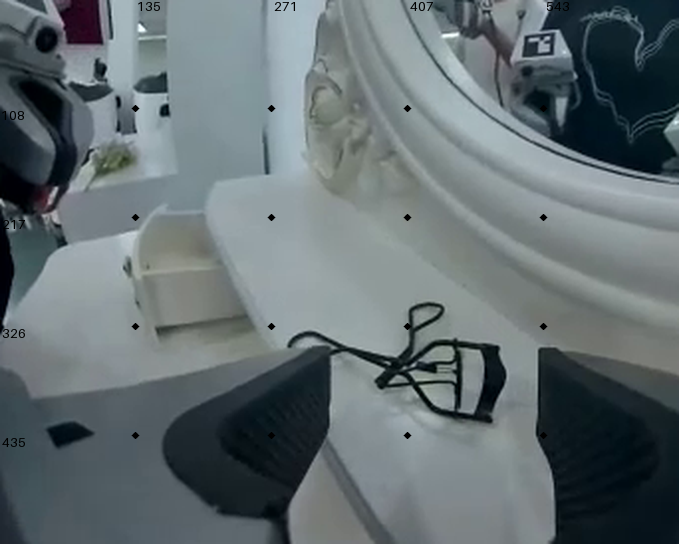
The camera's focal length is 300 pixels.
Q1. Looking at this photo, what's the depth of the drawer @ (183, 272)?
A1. 26.7 centimeters

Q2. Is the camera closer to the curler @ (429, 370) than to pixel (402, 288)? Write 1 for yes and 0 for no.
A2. 1

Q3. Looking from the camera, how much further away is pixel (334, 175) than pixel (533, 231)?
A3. 20.3 centimeters

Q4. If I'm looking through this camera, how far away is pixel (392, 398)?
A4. 13.1 centimeters

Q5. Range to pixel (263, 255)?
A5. 23.4 centimeters

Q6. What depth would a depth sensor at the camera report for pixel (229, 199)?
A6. 33.0 centimeters

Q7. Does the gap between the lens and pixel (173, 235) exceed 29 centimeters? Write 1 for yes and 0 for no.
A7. 1

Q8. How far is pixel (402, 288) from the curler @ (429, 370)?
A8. 6.7 centimeters

